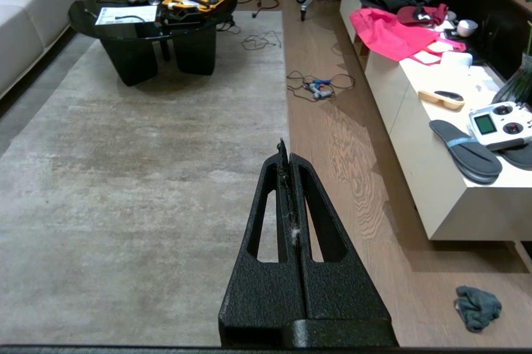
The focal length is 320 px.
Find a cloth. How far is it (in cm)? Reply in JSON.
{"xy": [478, 307], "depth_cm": 101.4}
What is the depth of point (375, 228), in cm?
128.1
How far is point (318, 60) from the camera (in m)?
2.188
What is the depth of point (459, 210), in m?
1.001
